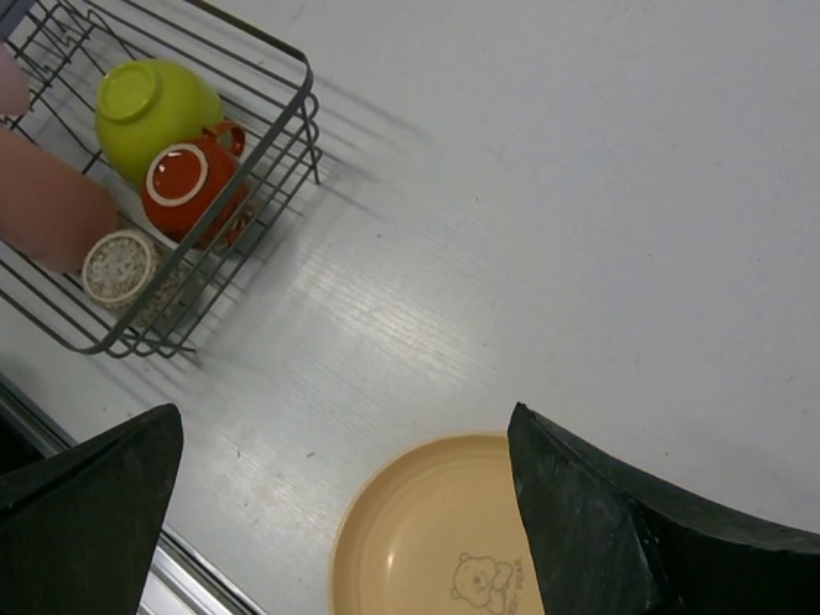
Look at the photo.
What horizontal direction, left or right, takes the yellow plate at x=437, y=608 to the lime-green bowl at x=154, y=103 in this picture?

left

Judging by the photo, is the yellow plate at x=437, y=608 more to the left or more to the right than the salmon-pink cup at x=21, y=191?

right

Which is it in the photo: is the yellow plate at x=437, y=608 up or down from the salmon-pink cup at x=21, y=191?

down

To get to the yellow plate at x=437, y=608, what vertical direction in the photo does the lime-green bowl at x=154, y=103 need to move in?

down

